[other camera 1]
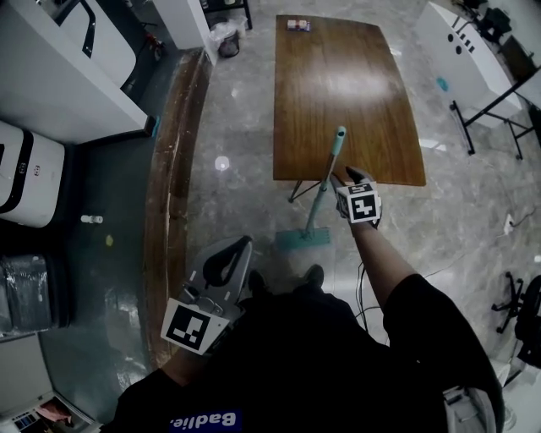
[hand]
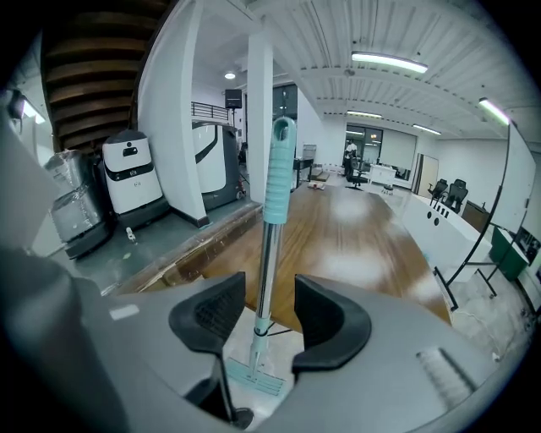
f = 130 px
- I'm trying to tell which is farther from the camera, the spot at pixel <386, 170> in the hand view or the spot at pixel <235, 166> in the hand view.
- the spot at pixel <386, 170> in the hand view
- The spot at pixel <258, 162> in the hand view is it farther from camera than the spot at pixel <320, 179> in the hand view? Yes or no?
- no
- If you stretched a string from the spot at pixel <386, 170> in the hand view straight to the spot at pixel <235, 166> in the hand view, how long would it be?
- 18.2ft
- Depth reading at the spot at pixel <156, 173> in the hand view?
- 4.2ft
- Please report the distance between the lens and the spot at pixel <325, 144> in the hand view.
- 17.6ft
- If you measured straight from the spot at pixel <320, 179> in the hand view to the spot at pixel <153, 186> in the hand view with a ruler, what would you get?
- 15.3ft
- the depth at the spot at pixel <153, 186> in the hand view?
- 3.8ft
